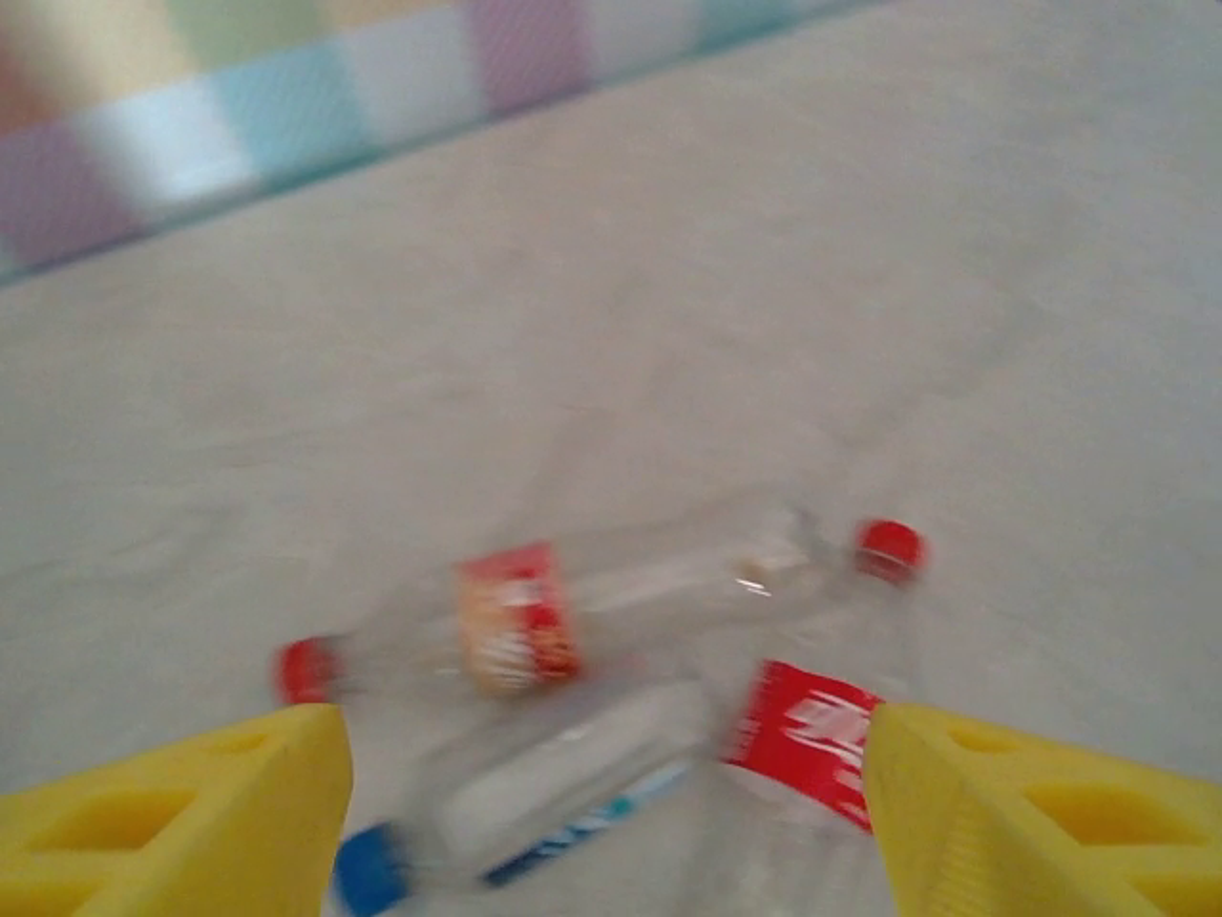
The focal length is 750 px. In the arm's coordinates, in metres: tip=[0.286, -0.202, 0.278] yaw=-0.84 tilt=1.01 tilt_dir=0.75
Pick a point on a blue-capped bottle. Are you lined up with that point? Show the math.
Blue-capped bottle: pixel (516, 793)
Where the gripper would land if lowered straight down: (631, 871)
Error right in the image ≈ -0.042 m
Error up in the image ≈ 0.024 m
Image right, in the arm's axes = (cos(yaw), sin(yaw)) = (cos(-0.84), sin(-0.84)) = (0.667, -0.745)
Image up, in the arm's axes = (-sin(yaw), cos(yaw)) = (0.745, 0.667)
Move = error right × image right + error up × image up = -0.042 × (0.667, -0.745) + 0.024 × (0.745, 0.667) = (-0.010, 0.047) m
Goal = tip + move = (0.286, -0.202) + (-0.010, 0.047) = (0.276, -0.155) m
Length of the move = √((-0.010)² + 0.047²) = 0.048 m
Lined up (within 0.02 m)? 0.048 ≥ 0.02, so no
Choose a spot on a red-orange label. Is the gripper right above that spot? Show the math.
Red-orange label: pixel (518, 619)
Where the gripper would land if lowered straight down: (631, 871)
Error right in the image ≈ -0.042 m
Error up in the image ≈ 0.088 m
Image right, in the arm's axes = (cos(yaw), sin(yaw)) = (cos(-0.84), sin(-0.84)) = (0.667, -0.745)
Image up, in the arm's axes = (-sin(yaw), cos(yaw)) = (0.745, 0.667)
Move = error right × image right + error up × image up = -0.042 × (0.667, -0.745) + 0.088 × (0.745, 0.667) = (0.038, 0.090) m
Goal = tip + move = (0.286, -0.202) + (0.038, 0.090) = (0.324, -0.112) m
Length of the move = √(0.038² + 0.090²) = 0.098 m
Lined up (within 0.02 m)? 0.098 ≥ 0.02, so no
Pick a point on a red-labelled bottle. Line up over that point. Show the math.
Red-labelled bottle: pixel (812, 736)
Where the gripper would land if lowered straight down: (631, 871)
Error right in the image ≈ 0.069 m
Error up in the image ≈ 0.041 m
Image right, in the arm's axes = (cos(yaw), sin(yaw)) = (cos(-0.84), sin(-0.84)) = (0.667, -0.745)
Image up, in the arm's axes = (-sin(yaw), cos(yaw)) = (0.745, 0.667)
Move = error right × image right + error up × image up = 0.069 × (0.667, -0.745) + 0.041 × (0.745, 0.667) = (0.077, -0.024) m
Goal = tip + move = (0.286, -0.202) + (0.077, -0.024) = (0.363, -0.226) m
Length of the move = √(0.077² + (-0.024)²) = 0.081 m
Lined up before moving (within 0.02 m)? 0.081 ≥ 0.02, so no
